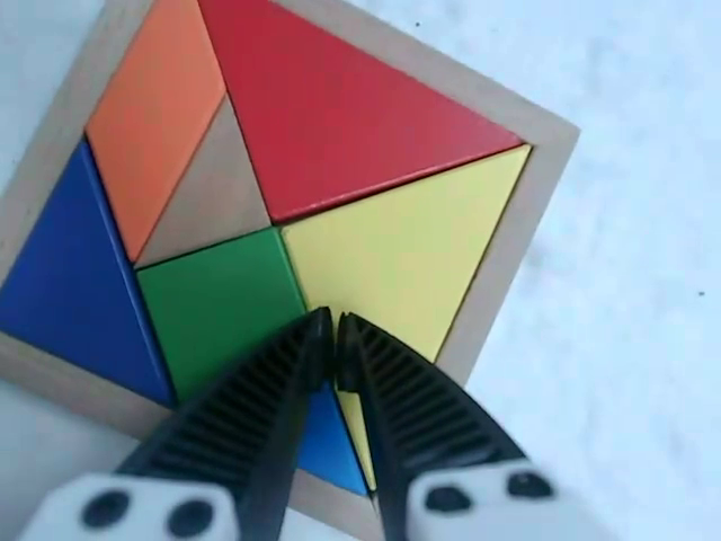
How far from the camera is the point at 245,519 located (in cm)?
7.6

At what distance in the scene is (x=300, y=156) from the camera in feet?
0.411

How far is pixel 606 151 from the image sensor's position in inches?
5.55

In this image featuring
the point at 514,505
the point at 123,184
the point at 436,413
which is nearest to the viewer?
the point at 514,505

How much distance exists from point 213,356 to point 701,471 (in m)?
0.135

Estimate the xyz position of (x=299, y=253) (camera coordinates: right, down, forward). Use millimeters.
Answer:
(-18, -4, 126)

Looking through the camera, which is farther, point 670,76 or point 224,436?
point 670,76

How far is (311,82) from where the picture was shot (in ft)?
0.414

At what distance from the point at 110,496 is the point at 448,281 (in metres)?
0.086

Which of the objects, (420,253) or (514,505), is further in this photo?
(420,253)

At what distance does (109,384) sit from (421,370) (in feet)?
0.243

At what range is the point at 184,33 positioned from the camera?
0.405 ft

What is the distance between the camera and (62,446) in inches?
5.04

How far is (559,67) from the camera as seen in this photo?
0.140 meters

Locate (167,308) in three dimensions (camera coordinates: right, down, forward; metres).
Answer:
(-0.049, 0.009, 0.121)

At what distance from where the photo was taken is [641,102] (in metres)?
0.142

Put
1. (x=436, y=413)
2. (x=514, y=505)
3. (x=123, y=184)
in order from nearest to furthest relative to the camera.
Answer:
(x=514, y=505), (x=436, y=413), (x=123, y=184)

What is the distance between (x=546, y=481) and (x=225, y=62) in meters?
0.113

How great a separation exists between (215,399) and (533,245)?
3.54 inches

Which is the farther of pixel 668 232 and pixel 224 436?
pixel 668 232

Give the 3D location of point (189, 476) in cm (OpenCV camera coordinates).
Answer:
(-2.9, 3.3, 8.2)

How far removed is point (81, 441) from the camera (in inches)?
5.05

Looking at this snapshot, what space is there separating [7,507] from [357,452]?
0.294ft
